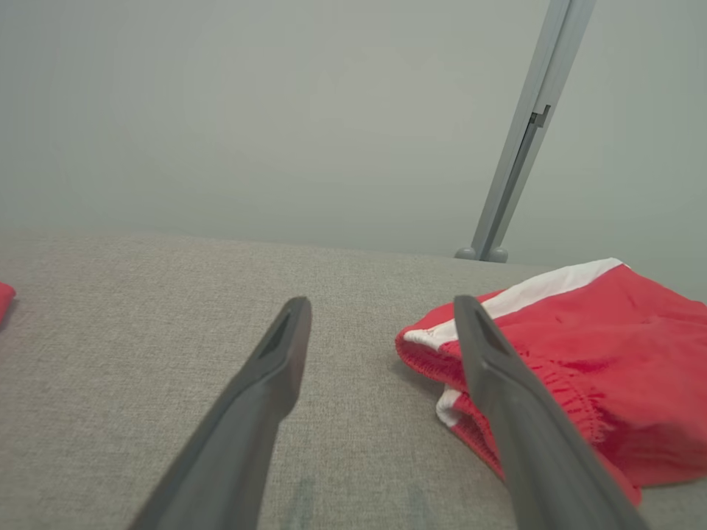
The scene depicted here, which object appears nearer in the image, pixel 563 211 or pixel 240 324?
pixel 240 324

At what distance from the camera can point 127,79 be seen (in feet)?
1.734

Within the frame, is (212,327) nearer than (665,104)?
Yes

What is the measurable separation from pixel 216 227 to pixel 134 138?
0.562 ft

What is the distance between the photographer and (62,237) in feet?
1.100

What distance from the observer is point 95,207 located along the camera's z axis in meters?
0.624

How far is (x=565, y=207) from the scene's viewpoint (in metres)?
0.651

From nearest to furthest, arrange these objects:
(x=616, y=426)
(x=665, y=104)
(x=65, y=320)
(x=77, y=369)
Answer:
(x=616, y=426)
(x=77, y=369)
(x=65, y=320)
(x=665, y=104)

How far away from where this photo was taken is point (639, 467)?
0.484 feet

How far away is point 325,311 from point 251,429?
195mm

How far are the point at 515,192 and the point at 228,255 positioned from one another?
20.50 inches

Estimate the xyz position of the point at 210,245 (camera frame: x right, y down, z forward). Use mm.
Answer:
(-129, -17, 344)

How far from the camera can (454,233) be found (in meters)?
0.669

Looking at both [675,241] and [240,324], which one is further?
[675,241]

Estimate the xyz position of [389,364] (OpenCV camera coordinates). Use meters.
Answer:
(0.023, 0.061, 0.218)

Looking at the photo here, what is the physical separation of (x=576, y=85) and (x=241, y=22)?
0.501 m

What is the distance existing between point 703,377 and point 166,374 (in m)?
0.299

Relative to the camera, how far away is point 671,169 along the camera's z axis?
60.8 centimetres

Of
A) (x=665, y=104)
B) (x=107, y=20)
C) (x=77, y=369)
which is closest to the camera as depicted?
(x=77, y=369)

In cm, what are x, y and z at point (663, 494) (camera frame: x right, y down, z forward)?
(15.4, 11.4, 15.4)

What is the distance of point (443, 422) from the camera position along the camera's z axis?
18.3cm

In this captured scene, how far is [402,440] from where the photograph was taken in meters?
0.173

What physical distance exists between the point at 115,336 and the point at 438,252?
0.562 metres
